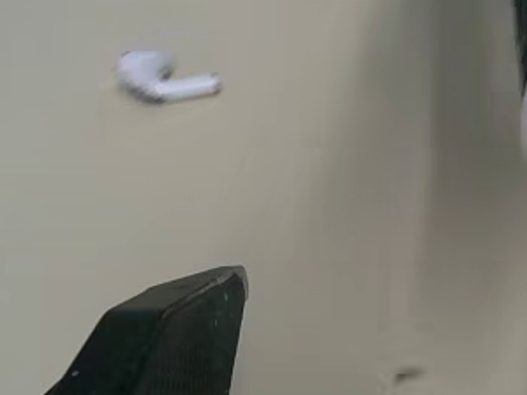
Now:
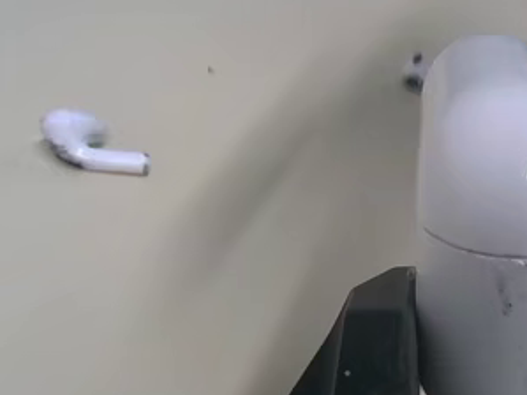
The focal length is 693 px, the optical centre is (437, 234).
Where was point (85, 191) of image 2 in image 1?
[174, 124]
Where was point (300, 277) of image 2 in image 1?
[384, 157]
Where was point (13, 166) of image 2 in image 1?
[105, 117]
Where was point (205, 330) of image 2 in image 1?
[317, 228]
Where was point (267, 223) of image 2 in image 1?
[340, 111]
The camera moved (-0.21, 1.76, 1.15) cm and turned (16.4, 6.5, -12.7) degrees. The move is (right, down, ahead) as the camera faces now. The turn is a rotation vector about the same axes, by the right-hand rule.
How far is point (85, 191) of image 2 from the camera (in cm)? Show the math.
Match in image 1: (174, 124)
Lens distortion: small
Corrected for the turn = (174, 124) rotated by (-16.4, -6.5, 12.7) degrees = (95, 256)
Disparity in y = 256 - 191 = 65 px
Pixels from centre = 256 - 234 = 22 px
Depth = (focal length * move down - pixels from centre * move ahead) / disparity = (693 * 1.76 - 22 * 1.15) / 65 = (1219.68 - 25.3) / 65 = 1194.38 / 65 = 18.4 cm
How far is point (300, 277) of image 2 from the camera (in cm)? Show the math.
Match in image 1: (384, 157)
Lens distortion: small
Corrected for the turn = (384, 157) rotated by (-16.4, -6.5, 12.7) degrees = (300, 337)
Disparity in y = 337 - 277 = 60 px
Pixels from centre = 337 - 234 = 103 px
Depth = (focal length * move down - pixels from centre * move ahead) / disparity = (693 * 1.76 - 103 * 1.15) / 60 = (1219.68 - 118.45) / 60 = 1101.23 / 60 = 18.4 cm
